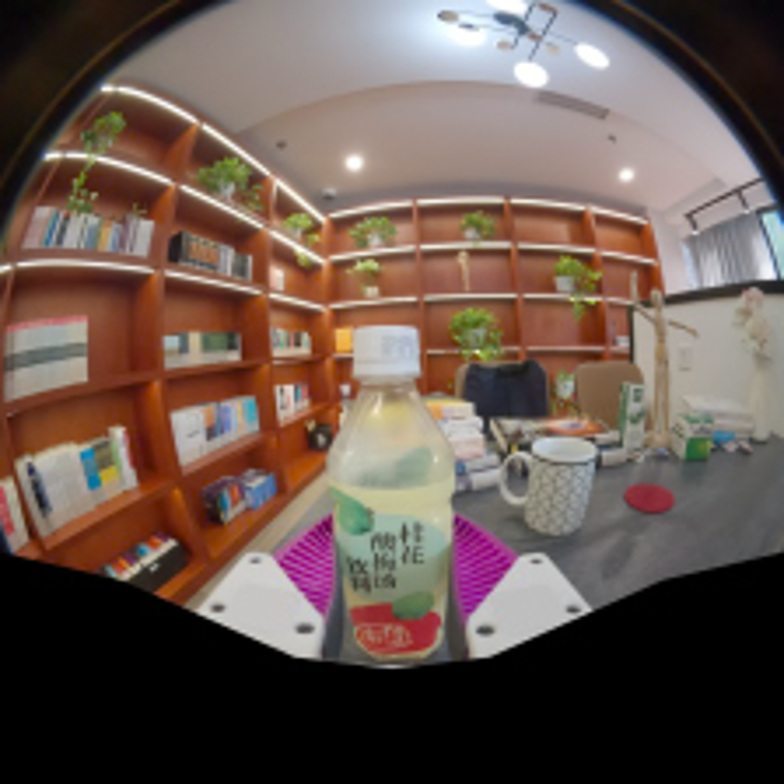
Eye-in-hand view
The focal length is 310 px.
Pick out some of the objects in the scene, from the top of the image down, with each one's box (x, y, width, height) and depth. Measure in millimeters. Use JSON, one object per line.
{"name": "wooden bookshelf", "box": [0, 84, 662, 518], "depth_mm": 1479}
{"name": "green potted plant", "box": [196, 158, 56, 42], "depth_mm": 1137}
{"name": "green potted plant", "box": [462, 210, 32, 35], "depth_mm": 2191}
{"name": "green potted plant", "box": [284, 214, 31, 24], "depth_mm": 2015}
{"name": "green potted plant", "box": [350, 217, 46, 31], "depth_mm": 2345}
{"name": "green potted plant", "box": [553, 256, 49, 62], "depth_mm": 2051}
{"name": "green potted plant", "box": [346, 259, 36, 39], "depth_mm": 2448}
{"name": "green potted plant", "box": [448, 308, 56, 52], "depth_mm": 2265}
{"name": "beige chair", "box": [574, 360, 70, 67], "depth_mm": 1009}
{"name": "green white box", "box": [620, 382, 24, 70], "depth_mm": 459}
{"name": "white patterned mug", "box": [500, 438, 98, 98], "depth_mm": 268}

